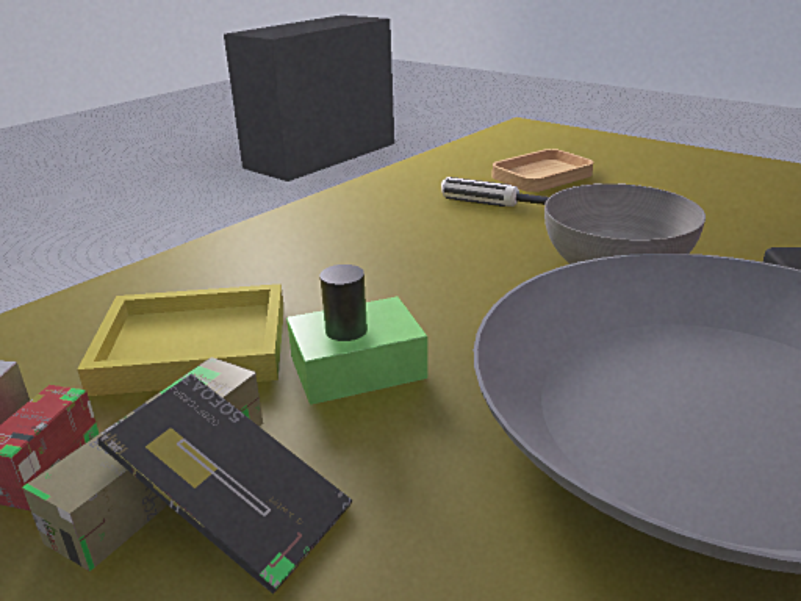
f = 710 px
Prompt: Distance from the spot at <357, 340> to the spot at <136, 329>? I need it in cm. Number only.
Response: 16.7

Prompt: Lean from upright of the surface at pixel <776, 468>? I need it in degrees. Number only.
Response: 90

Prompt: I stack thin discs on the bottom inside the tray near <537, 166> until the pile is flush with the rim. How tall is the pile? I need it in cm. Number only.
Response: 1.1

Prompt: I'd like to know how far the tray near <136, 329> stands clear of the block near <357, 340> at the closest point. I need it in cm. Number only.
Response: 0.7

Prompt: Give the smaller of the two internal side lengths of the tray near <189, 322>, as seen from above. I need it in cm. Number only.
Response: 7.9

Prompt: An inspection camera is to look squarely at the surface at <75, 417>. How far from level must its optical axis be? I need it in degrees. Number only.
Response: 0

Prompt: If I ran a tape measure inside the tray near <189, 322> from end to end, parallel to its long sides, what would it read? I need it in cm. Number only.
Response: 10.1

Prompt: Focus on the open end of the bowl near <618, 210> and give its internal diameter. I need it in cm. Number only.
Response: 11.6

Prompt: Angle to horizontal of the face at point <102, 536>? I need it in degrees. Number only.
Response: 90

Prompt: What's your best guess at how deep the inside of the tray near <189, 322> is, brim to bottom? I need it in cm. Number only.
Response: 1.2

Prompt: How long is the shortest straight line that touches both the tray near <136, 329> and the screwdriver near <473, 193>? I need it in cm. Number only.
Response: 24.4

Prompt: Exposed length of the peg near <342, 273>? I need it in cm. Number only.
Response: 3.8

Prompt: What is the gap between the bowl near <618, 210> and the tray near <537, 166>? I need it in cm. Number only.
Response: 11.6

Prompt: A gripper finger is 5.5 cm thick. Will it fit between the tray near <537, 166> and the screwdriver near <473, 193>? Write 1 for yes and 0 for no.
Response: 0

